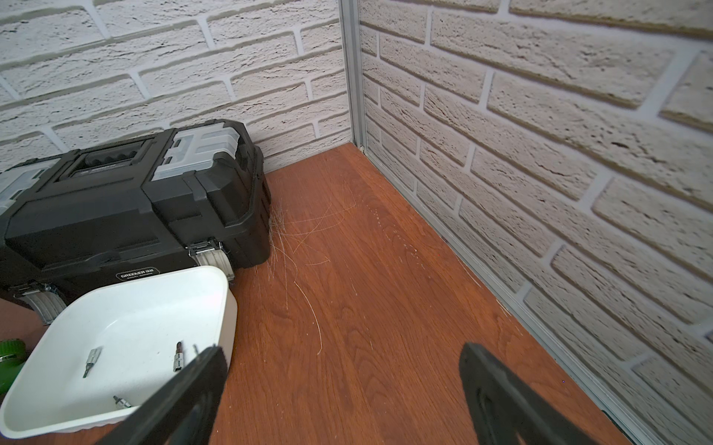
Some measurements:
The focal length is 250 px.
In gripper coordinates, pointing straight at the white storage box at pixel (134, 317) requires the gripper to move down.
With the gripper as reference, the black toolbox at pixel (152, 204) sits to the left.
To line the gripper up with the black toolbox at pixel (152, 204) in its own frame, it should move 0.25 m left and 0.04 m down.
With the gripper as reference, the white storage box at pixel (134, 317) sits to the left.
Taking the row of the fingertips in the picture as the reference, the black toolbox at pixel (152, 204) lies above it.
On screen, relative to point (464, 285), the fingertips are lower.
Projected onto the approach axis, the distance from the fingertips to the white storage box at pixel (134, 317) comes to 0.22 m.
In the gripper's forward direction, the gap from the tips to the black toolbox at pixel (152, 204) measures 0.23 m.
